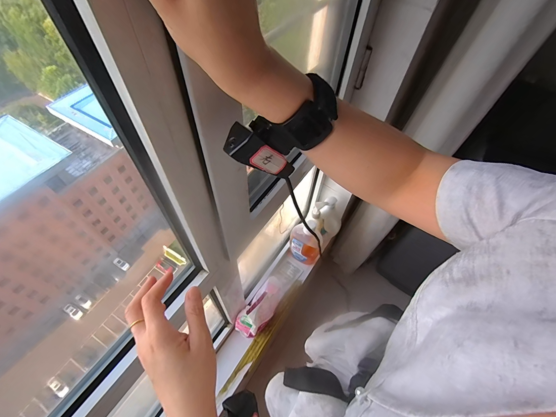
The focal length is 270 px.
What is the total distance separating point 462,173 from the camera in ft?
0.76

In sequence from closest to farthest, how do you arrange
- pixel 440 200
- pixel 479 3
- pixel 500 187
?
pixel 500 187 < pixel 440 200 < pixel 479 3

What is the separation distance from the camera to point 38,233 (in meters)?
0.15

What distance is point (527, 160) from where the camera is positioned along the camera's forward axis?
115.9cm

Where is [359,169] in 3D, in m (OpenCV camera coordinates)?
(0.077, -0.037, 0.253)

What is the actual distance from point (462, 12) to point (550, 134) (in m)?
0.63

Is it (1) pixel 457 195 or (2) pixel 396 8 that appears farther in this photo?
(2) pixel 396 8

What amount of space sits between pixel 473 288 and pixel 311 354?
525 millimetres

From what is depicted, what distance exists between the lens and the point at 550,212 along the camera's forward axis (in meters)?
0.18

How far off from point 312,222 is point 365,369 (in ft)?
1.86

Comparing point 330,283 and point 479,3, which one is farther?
point 330,283

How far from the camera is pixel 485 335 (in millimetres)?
196

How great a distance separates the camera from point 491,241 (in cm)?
20.2

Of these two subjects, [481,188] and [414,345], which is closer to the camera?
[481,188]

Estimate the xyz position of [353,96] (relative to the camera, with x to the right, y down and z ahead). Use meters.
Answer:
(0.200, -0.298, 0.709)

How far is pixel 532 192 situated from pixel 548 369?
0.382 feet

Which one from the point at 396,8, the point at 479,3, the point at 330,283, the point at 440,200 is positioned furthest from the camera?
the point at 330,283

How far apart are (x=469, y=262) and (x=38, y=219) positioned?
30.3 centimetres

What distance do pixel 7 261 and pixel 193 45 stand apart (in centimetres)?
15.7

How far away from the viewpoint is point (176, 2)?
0.15 meters

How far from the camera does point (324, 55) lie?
0.61 metres

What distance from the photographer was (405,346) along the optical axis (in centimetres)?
27.4

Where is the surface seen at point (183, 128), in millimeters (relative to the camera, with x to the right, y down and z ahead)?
(-93, -79, 266)
